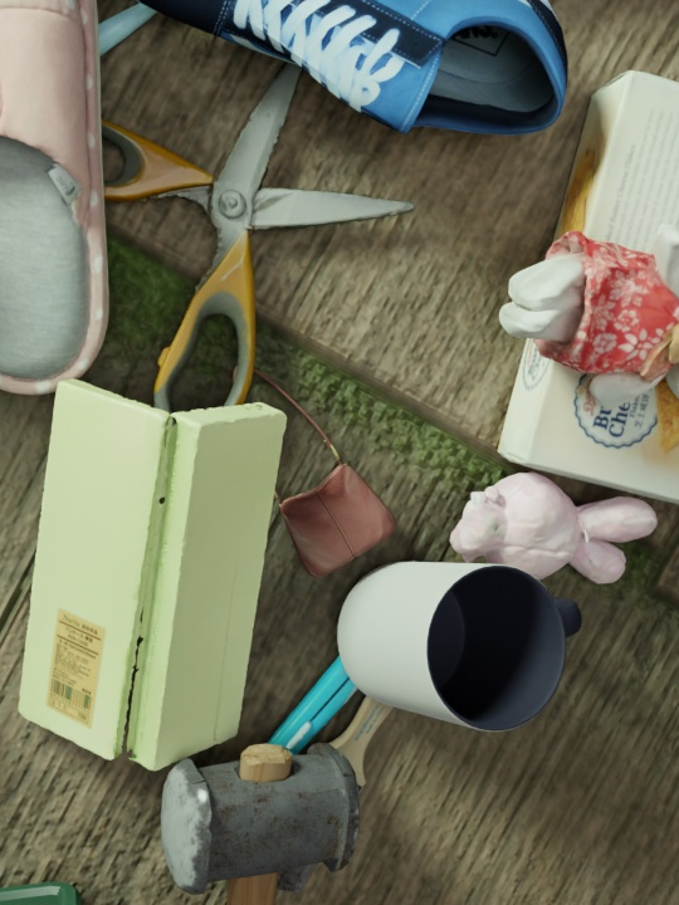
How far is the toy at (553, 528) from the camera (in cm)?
62.5
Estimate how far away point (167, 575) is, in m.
0.542
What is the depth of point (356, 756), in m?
0.634
